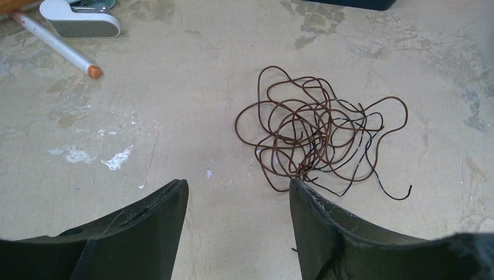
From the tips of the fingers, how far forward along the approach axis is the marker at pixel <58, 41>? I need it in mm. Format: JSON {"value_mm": 158}
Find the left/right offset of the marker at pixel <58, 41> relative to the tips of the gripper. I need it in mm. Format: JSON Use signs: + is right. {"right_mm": -183}
